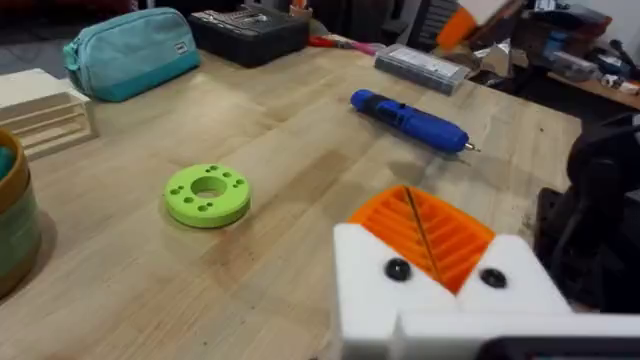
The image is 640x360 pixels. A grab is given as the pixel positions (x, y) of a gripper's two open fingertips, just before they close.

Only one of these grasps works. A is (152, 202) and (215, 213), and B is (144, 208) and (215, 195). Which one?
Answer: B

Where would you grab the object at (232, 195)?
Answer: [[154, 221], [210, 196]]

